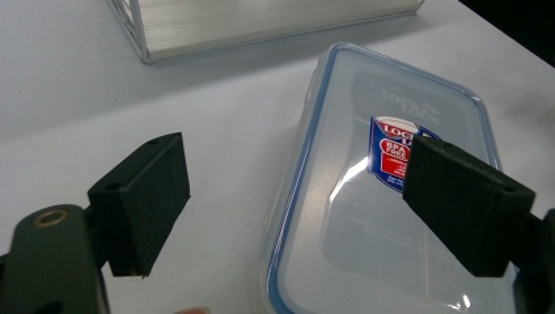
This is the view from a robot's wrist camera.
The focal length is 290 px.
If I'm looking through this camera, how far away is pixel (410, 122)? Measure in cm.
18.3 centimeters.

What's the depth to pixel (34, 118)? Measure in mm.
194 millimeters.

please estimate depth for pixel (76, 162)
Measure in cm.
18.3 centimeters.

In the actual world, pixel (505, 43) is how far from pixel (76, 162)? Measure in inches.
22.9 inches.

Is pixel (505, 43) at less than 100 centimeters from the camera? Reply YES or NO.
YES.

